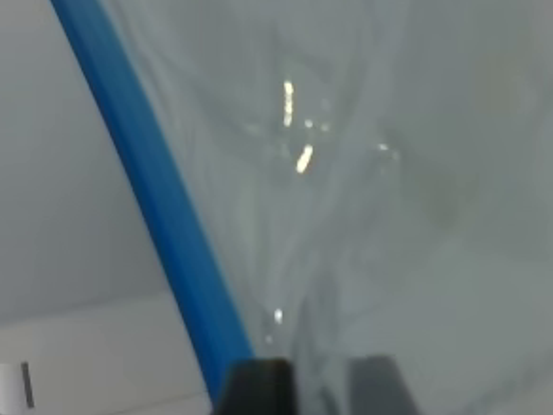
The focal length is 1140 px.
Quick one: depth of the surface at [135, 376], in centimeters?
96.8 cm

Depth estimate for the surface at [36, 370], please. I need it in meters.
0.936 m

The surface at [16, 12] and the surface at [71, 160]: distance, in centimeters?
10.3 cm

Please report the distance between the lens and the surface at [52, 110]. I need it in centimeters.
70.6 cm

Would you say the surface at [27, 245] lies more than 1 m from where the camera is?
no

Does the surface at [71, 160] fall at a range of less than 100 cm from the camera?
yes

